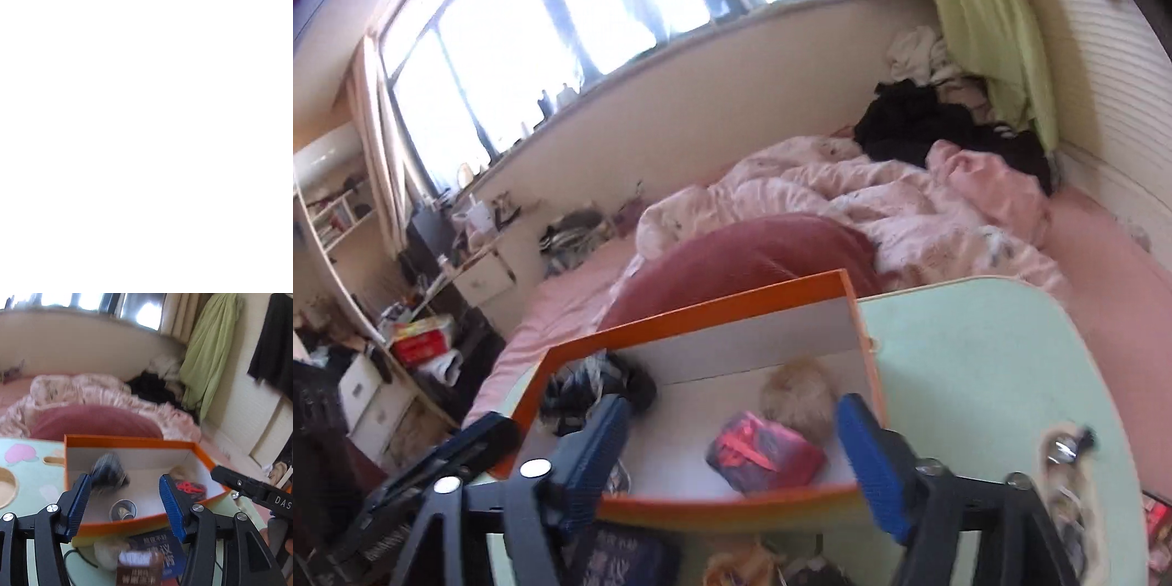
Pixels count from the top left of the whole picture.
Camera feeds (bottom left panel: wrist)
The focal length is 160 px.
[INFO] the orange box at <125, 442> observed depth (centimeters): 22.5
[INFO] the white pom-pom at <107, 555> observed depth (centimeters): 11.3
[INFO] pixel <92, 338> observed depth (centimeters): 93.0
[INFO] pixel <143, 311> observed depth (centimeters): 101.4
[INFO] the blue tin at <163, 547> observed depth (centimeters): 14.4
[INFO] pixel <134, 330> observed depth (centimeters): 101.2
